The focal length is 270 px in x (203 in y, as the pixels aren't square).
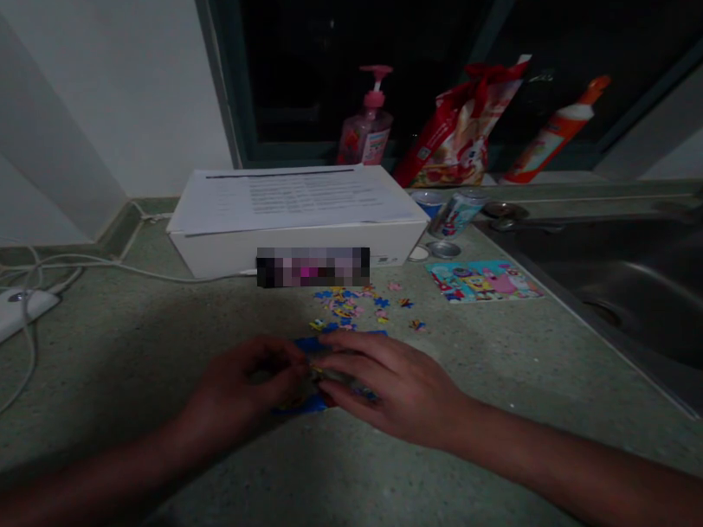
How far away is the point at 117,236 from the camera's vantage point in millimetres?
398

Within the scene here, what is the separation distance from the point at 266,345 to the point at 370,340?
0.095 metres

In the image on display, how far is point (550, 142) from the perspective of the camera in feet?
1.998

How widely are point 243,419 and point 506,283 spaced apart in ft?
1.458

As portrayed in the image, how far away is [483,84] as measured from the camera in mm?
487

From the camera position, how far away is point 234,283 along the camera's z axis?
1.293 ft

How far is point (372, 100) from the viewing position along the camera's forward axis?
468mm

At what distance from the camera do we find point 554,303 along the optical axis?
0.459 metres

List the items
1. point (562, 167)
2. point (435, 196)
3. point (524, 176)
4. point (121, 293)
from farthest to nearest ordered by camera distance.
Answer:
point (562, 167) → point (524, 176) → point (435, 196) → point (121, 293)

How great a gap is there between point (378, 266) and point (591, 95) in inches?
21.83

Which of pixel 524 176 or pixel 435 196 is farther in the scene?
pixel 524 176

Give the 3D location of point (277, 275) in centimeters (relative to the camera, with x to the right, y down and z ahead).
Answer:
(-11.2, 2.5, 38.7)

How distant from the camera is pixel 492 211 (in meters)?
0.663

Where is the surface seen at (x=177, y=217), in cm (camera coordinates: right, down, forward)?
(-22.8, -8.1, 31.7)

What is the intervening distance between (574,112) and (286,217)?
60.4 centimetres

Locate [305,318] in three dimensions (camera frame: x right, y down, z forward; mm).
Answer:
(-64, 100, 363)

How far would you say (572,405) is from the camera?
13.19 inches

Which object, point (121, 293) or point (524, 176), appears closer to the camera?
point (121, 293)

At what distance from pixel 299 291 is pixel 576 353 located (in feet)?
1.209

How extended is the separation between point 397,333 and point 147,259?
0.432 m

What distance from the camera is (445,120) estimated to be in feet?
1.713

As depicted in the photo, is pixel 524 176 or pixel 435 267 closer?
pixel 435 267

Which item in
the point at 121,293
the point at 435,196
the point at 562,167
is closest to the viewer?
the point at 121,293
